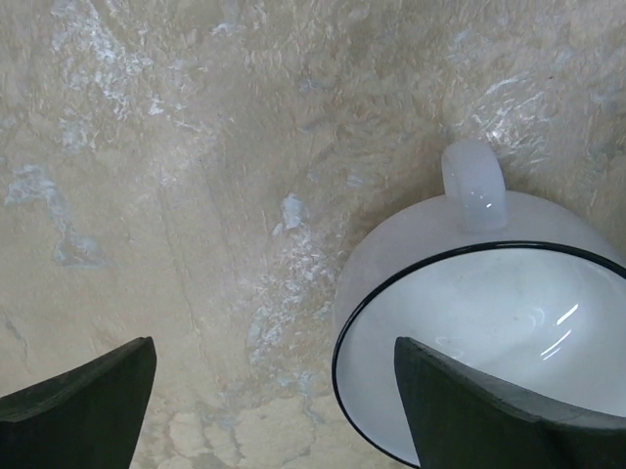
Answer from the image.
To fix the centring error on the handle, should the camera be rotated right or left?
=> right
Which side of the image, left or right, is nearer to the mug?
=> right
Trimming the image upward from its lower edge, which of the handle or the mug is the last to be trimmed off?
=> the handle
